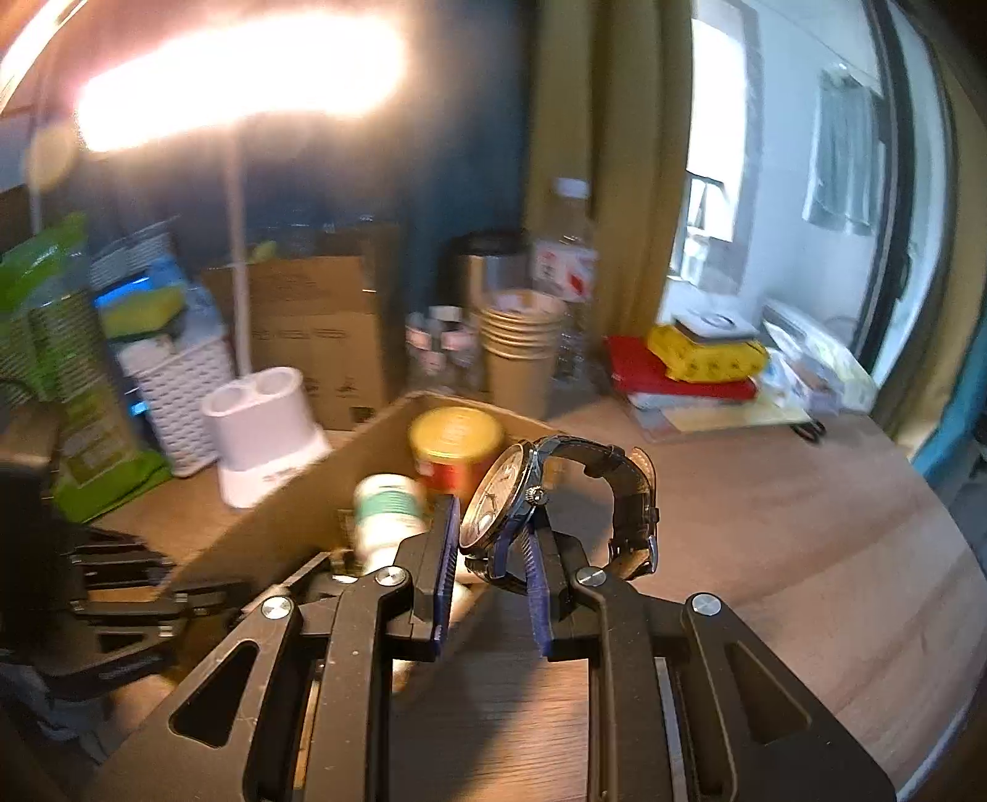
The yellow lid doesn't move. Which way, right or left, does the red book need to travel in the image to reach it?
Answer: Left.
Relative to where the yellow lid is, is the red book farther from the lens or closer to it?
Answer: Farther.
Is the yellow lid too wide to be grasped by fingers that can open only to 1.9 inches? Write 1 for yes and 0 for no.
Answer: 1
